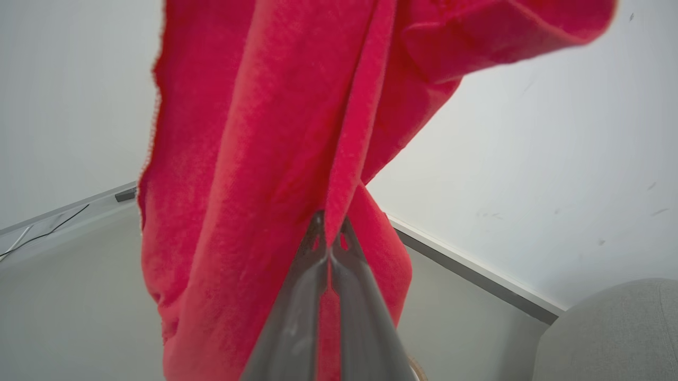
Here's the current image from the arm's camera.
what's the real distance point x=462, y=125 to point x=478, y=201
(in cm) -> 17.3 cm
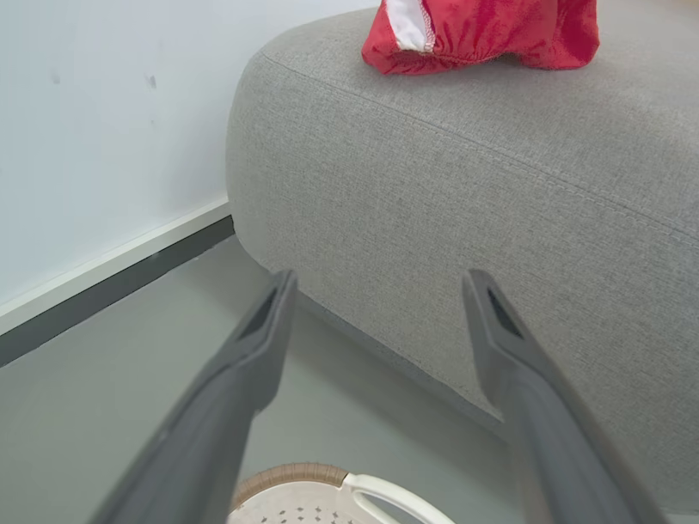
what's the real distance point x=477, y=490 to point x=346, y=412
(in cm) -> 15.8 cm
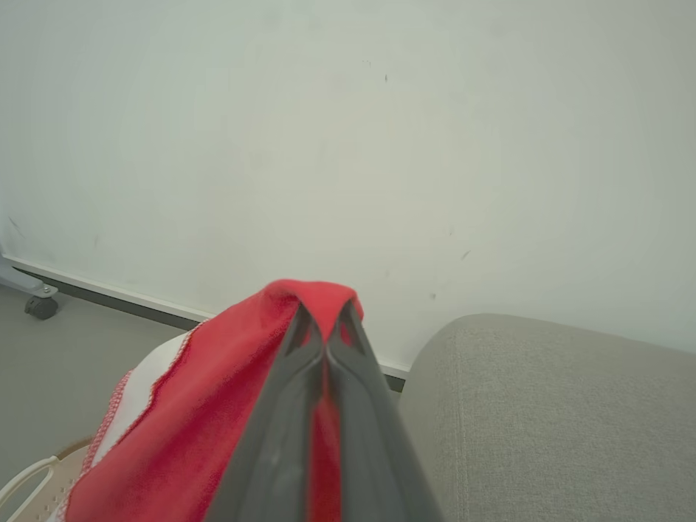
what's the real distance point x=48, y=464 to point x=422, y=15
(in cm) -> 76.3 cm
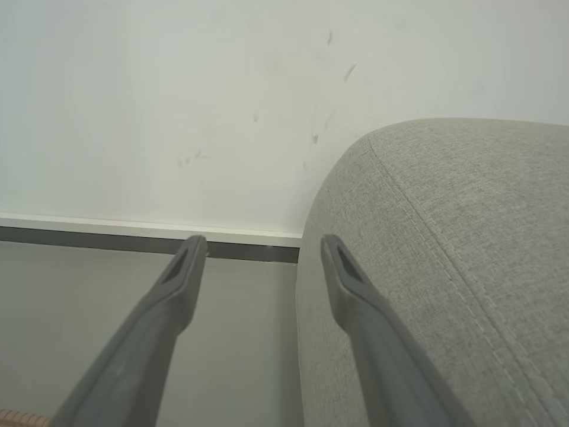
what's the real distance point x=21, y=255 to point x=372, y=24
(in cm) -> 69.8 cm
